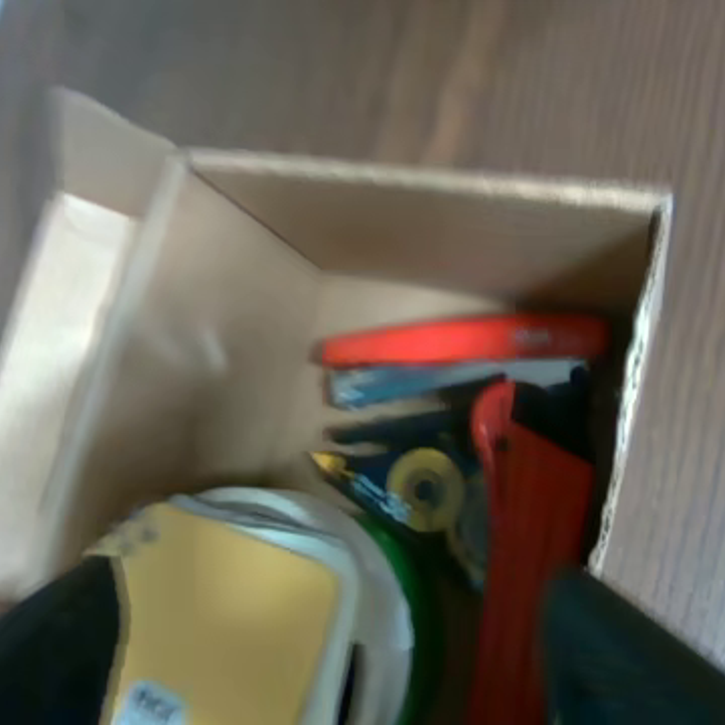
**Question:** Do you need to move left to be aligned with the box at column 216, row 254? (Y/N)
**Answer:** Y

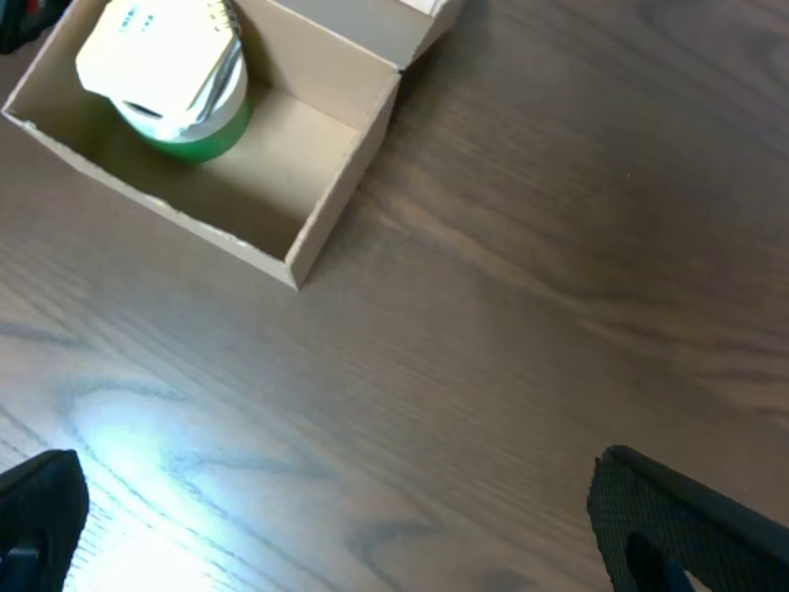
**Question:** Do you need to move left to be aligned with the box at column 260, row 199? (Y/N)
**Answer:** Y

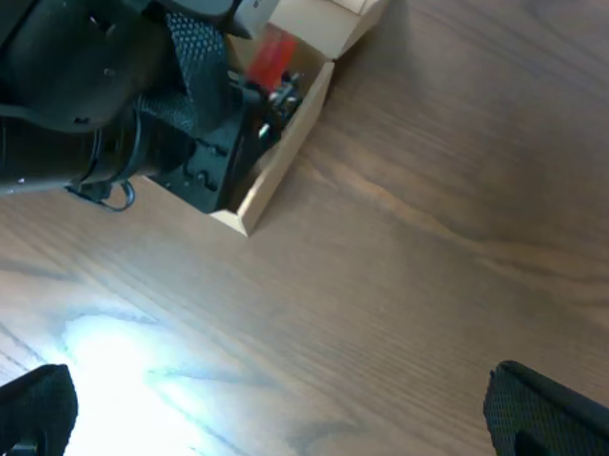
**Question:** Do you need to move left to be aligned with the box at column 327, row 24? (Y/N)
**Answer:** N

